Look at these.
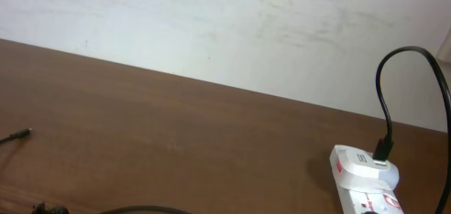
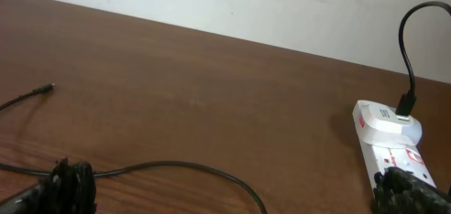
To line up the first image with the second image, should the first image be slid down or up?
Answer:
up
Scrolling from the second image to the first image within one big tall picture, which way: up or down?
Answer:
up
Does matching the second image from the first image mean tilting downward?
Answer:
yes
